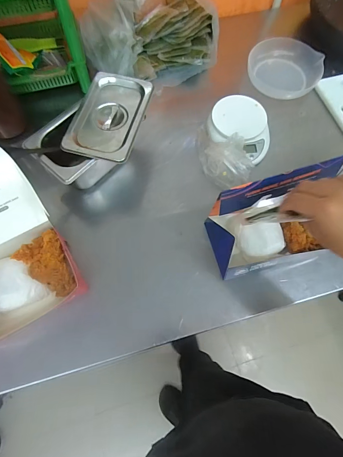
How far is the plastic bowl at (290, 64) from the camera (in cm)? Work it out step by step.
Opposite edges: (247, 68), (324, 68)
Real span ≈ 16.9 cm
Apparent span = 324 − 247 = 77 px
Focal length ≈ 280 px
Depth = focal length × real span ÷ apparent span = 280 × 16.9 ÷ 77 = 61.5 cm
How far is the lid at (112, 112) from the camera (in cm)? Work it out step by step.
Opposite edges: (123, 76), (91, 158)
Real span ≈ 14.6 cm
Apparent span = √((123 − 91)² + (158 − 76)²) = 88 px
Depth = focal length × real span ÷ apparent span = 280 × 14.6 ÷ 88 = 46.5 cm
